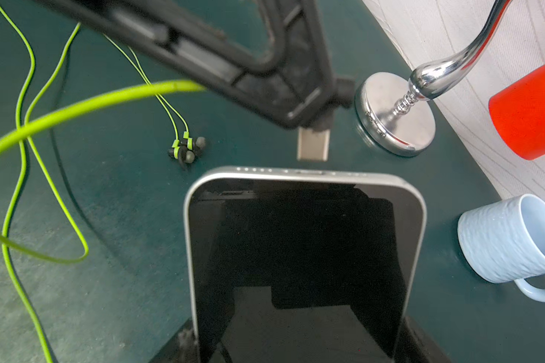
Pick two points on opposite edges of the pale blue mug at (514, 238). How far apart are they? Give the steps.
True size ≈ 13.4 cm
Edge pixels: (503, 200), (531, 298)
Apparent size = √((531 − 503)² + (298 − 200)²) = 102 px
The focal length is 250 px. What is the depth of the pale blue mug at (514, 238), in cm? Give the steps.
Depth = focal length × true size ÷ apparent size = 250 × 13.4 ÷ 102 = 32.8 cm
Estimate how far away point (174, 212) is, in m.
0.253
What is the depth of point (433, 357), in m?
0.073
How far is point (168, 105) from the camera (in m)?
0.297
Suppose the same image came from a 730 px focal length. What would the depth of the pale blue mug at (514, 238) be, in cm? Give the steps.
Depth = focal length × true size ÷ apparent size = 730 × 13.4 ÷ 102 = 95.9 cm
